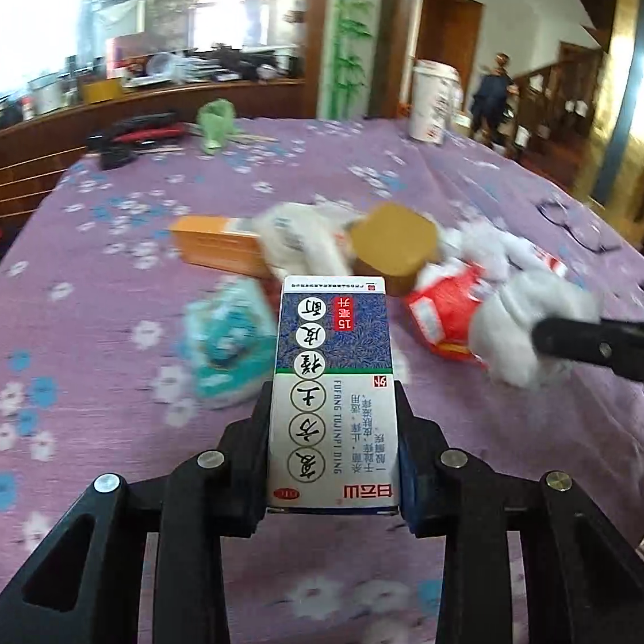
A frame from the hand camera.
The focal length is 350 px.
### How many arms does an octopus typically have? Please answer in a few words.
Eight arms

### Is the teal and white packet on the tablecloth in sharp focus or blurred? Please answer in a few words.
It is blurred.

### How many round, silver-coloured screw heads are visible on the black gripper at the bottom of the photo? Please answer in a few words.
Four screw heads

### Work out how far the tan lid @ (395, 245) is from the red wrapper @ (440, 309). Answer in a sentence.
Measured in 3D, the distance from the tan lid @ (395, 245) to the red wrapper @ (440, 309) is 6.0 cm.

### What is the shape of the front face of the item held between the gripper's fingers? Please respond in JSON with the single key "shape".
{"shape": "rectangular"}

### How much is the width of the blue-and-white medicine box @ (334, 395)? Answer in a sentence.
For the blue-and-white medicine box @ (334, 395), the width is 3.4 cm.

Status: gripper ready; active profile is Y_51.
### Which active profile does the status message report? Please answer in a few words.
Profile Y_51

